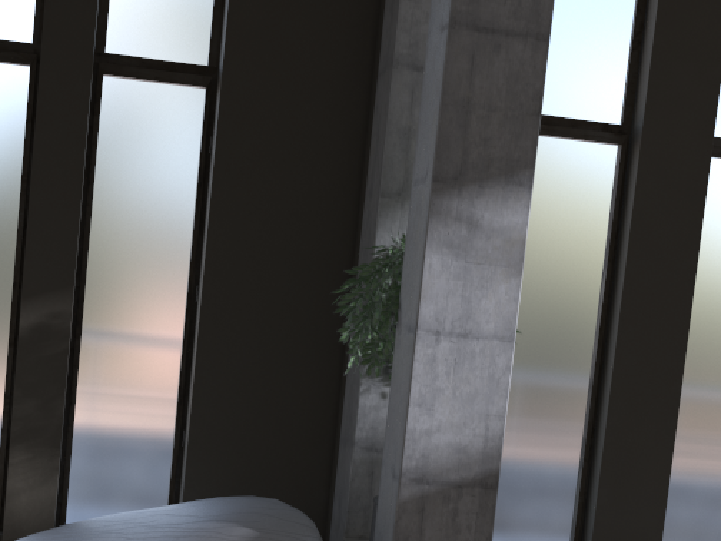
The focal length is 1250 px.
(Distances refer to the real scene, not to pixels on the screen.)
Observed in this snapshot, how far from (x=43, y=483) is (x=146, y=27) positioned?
2819 millimetres

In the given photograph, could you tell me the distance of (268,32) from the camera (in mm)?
7600

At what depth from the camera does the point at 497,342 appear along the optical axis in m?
6.12

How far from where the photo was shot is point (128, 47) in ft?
25.4

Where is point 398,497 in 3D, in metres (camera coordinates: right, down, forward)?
(0.18, 1.10, 6.02)

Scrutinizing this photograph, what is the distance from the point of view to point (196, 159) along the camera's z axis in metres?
7.83

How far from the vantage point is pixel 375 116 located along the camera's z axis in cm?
753

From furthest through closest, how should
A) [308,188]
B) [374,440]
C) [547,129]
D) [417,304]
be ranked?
[547,129]
[308,188]
[374,440]
[417,304]

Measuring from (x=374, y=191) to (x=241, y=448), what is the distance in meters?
1.74

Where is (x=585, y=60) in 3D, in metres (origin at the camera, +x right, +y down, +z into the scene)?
(1.47, -1.36, 8.55)

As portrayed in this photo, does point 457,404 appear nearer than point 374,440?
Yes

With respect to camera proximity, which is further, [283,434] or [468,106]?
[283,434]

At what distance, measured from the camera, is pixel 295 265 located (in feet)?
25.0

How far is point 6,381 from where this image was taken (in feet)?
24.7

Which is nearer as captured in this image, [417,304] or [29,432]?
[417,304]

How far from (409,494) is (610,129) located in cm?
351

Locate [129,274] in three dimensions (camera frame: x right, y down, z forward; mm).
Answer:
(-1429, 24, 7736)

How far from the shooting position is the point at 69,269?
7.35m

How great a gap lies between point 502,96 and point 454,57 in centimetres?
30

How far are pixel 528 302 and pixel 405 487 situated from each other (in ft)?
8.97

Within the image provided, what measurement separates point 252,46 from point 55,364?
2209 mm

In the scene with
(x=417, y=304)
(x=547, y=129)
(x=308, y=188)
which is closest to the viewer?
(x=417, y=304)

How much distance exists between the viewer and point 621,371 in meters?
8.39
